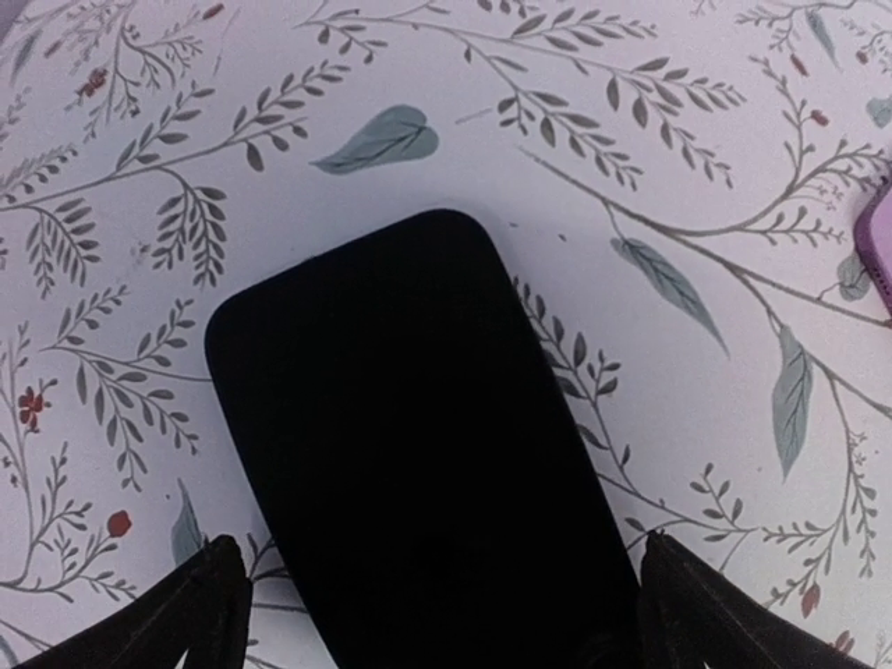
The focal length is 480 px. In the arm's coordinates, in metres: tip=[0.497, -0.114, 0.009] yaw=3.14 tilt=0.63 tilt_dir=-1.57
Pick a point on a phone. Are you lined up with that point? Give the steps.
Phone: pixel (435, 508)
Going straight down, the gripper lands at: (443, 567)
Gap right in the image ≈ -0.002 m
Gap up in the image ≈ 0.014 m
Image right, in the arm's axes = (cos(yaw), sin(yaw)) = (cos(3.14), sin(3.14)) = (-1.000, 0.002)
Image up, in the arm's axes = (-sin(yaw), cos(yaw)) = (-0.002, -1.000)
Move = gap right × image right + gap up × image up = -0.002 × (-1.000, 0.002) + 0.014 × (-0.002, -1.000) = (0.002, -0.014) m
Goal = tip + move = (0.497, -0.114) + (0.002, -0.014) = (0.499, -0.128) m
Distance to move = √(0.002² + (-0.014)²) = 0.014 m
Lined up (within 0.02 m)? 0.014 < 0.02, so yes
